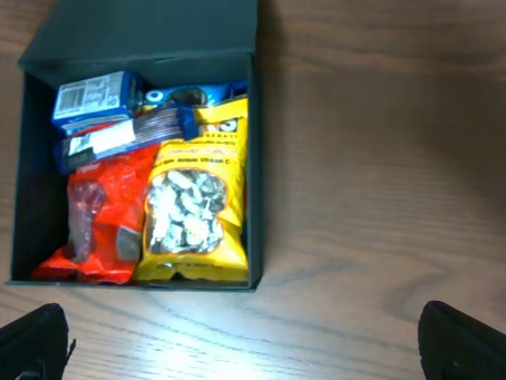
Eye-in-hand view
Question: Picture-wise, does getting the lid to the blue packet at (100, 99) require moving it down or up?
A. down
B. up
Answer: A.

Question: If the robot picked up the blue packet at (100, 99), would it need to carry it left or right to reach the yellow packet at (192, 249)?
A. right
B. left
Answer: A.

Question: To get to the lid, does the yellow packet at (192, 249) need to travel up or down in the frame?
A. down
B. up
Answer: B.

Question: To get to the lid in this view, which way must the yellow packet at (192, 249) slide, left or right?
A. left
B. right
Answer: A.

